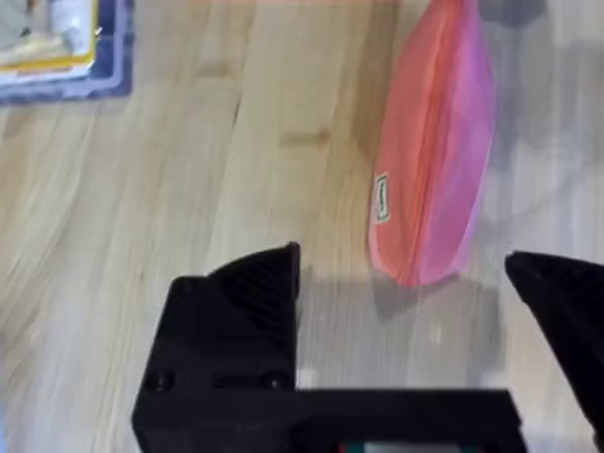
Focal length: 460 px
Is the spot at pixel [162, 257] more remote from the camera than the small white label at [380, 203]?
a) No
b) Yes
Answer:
b
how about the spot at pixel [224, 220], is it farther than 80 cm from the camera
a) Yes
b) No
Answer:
b
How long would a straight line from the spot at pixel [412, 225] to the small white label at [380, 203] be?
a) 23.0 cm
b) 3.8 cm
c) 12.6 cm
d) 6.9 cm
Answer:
b
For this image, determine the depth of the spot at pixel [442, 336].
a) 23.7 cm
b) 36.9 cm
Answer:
b
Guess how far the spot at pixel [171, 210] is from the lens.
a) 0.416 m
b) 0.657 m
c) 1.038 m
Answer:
a
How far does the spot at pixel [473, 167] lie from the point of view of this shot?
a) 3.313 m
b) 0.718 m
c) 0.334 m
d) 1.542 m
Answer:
c
